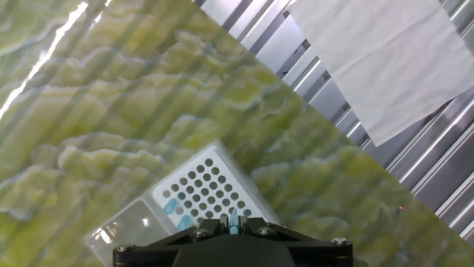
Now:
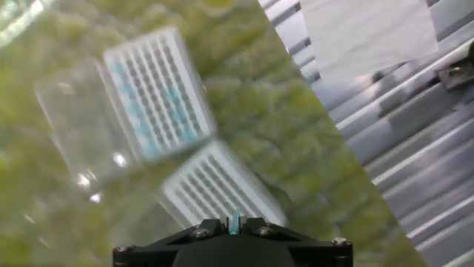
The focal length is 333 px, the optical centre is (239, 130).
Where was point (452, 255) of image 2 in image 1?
out of view
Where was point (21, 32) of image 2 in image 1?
out of view
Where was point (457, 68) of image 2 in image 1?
out of view
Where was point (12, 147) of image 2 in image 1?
out of view
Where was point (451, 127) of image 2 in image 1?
out of view
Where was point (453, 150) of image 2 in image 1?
out of view
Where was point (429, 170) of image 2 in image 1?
out of view
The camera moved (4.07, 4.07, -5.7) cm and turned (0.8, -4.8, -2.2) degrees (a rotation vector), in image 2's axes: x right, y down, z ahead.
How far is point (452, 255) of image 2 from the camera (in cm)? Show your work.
Same point in image 1: out of view, so can't triangulate
Depth ≈ 41.9 cm
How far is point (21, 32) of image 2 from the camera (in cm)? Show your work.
Same point in image 1: out of view, so can't triangulate
Depth ≈ 45.3 cm
